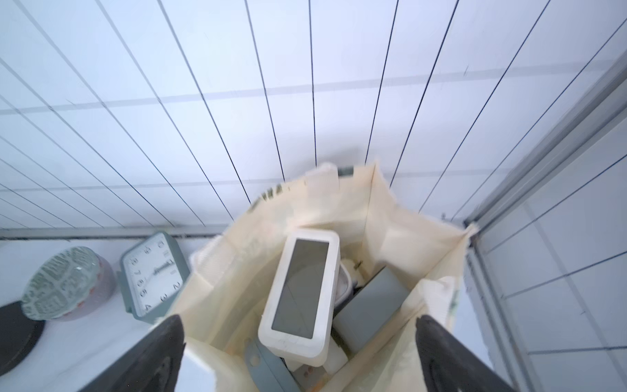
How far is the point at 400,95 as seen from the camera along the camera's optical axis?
0.914 feet

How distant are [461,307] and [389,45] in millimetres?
406

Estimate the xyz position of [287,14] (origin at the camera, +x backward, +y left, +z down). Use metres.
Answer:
(-0.213, 0.025, -0.157)

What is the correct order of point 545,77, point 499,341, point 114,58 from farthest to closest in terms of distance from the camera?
point 499,341, point 545,77, point 114,58

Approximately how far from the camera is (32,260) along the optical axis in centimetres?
48.8

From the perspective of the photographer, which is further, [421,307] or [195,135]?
[195,135]

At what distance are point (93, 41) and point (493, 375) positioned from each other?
1.230ft

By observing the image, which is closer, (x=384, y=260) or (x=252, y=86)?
(x=252, y=86)

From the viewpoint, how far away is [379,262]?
1.037 feet

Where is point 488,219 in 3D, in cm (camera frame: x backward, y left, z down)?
(-44.8, -32.3, 4.0)

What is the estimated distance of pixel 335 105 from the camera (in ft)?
0.942

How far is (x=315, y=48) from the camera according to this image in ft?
0.776

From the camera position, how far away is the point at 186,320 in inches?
7.80

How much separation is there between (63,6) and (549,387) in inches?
28.96

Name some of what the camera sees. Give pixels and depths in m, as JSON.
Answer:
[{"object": "grey-green square clock", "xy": [152, 275], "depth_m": 0.426}, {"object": "white digital alarm clock", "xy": [300, 289], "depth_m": 0.252}]

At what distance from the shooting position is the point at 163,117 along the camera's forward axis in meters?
0.298

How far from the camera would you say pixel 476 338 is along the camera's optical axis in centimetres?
38.9

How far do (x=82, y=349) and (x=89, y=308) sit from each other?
0.235ft
